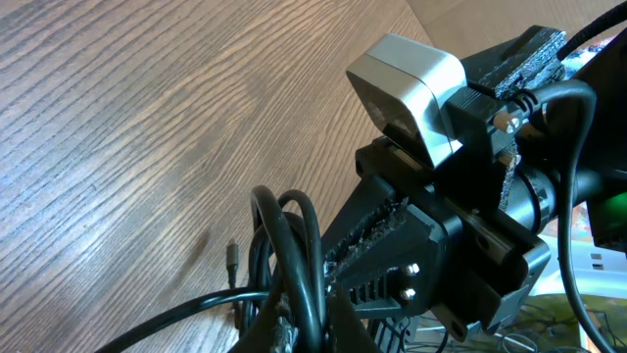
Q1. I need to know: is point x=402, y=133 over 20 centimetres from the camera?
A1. no

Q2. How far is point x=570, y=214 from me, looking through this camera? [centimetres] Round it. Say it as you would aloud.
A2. sixteen centimetres

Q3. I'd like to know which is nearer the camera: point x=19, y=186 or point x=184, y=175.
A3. point x=19, y=186

